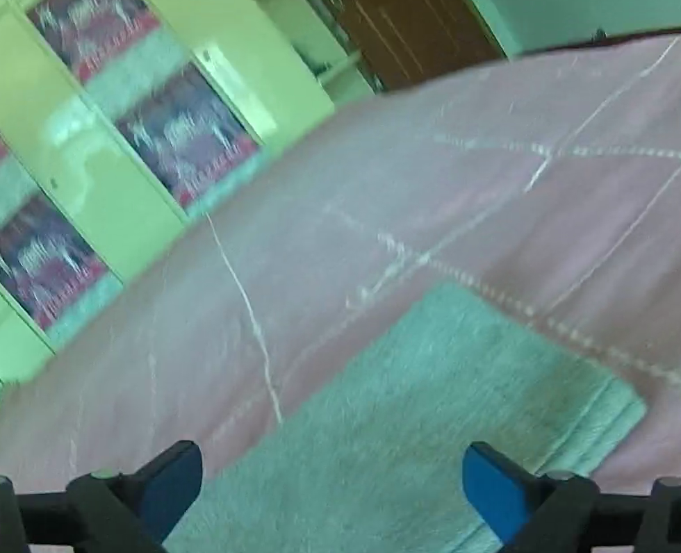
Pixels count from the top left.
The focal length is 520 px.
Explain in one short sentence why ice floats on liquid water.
Ice floats because it is less dense than liquid water.

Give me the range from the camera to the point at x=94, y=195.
69.2in

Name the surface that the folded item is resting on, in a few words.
A pinkish sheet, probably on a bed

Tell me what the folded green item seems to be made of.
It seems to be made of a soft, fuzzy fabric like terry cloth.

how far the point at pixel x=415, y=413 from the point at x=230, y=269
18.8in

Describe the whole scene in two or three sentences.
A folded green cloth lies on a wide pinkish sheet with pale lines running across it, with the two tips of a gripper at the bottom edge. Behind it are yellow-green cabinet doors with dark, colorful picture panels, a brown wooden panel or door, and a bit of teal wall. The view is tilted.

